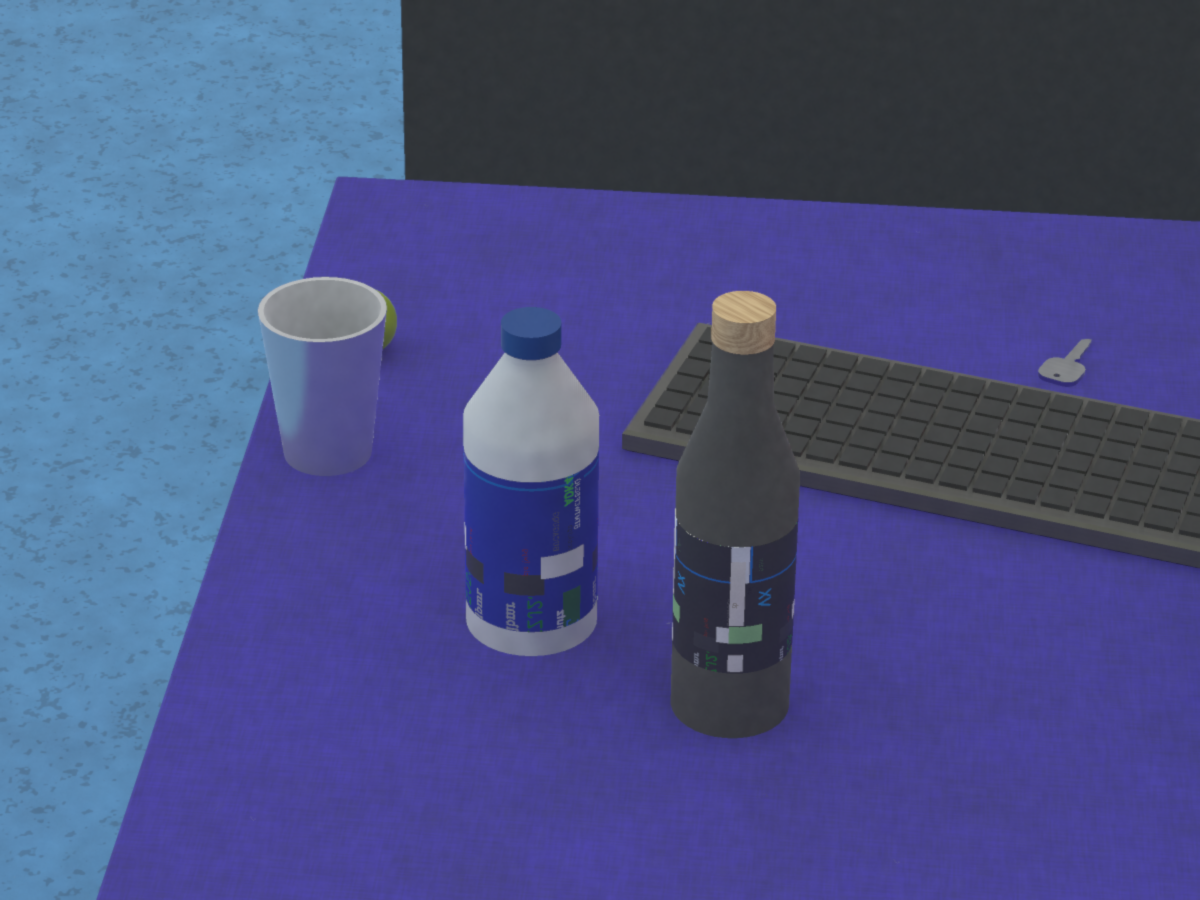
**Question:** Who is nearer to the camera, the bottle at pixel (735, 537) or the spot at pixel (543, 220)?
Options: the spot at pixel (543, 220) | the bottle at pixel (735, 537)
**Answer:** the bottle at pixel (735, 537)

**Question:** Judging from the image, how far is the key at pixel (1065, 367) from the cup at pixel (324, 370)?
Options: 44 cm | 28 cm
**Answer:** 44 cm

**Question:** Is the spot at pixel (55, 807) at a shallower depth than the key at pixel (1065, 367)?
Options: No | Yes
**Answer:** No

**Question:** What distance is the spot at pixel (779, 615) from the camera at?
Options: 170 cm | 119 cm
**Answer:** 170 cm

